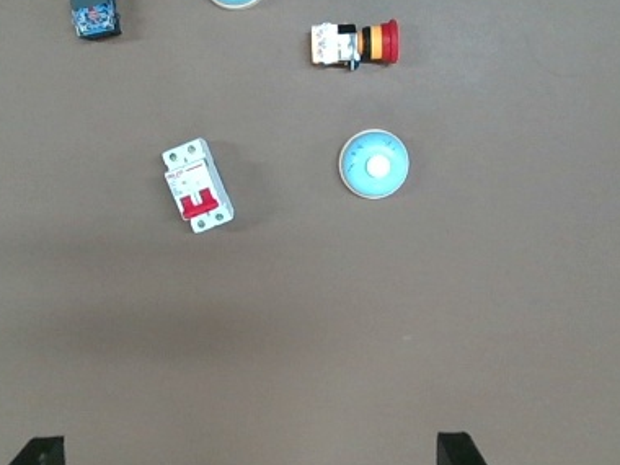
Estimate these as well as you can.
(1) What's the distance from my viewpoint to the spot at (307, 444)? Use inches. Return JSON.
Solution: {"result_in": 25.4}
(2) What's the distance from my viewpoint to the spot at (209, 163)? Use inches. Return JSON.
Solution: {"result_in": 21.9}
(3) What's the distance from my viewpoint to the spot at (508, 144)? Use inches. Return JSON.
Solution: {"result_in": 23.4}
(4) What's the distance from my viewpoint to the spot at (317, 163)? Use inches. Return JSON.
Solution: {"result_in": 23.4}
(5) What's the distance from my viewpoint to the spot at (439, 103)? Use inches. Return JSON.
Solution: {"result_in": 23.1}
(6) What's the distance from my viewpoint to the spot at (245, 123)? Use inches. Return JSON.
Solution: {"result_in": 23.1}
